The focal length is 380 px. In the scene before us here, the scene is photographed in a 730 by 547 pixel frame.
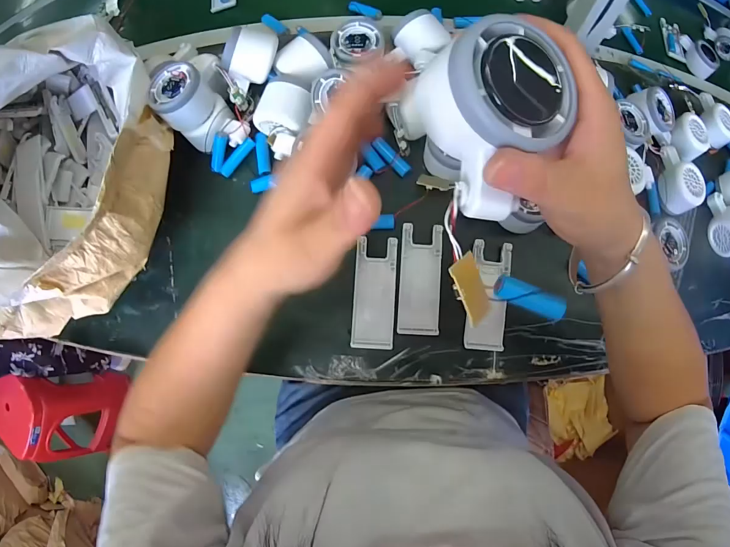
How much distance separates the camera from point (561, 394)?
0.902 metres

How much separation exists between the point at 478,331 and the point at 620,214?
0.222m

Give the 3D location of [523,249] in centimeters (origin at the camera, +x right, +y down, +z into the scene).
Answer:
(16.1, -2.3, 35.8)

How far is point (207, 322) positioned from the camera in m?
0.213

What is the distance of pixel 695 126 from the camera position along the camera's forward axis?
0.332 metres

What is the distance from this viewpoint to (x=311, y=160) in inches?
6.64

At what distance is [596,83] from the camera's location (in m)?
0.133

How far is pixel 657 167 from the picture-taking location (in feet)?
1.175

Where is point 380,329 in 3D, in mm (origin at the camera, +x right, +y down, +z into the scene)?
(15, 54, 358)

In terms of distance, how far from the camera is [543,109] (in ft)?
0.415

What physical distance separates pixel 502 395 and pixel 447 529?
1.130 feet

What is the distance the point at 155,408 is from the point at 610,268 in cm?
30.4

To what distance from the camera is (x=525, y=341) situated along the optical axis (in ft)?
1.168

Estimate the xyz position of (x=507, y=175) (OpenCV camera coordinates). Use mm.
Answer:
(52, -35, 127)

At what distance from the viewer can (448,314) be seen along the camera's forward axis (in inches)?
14.26
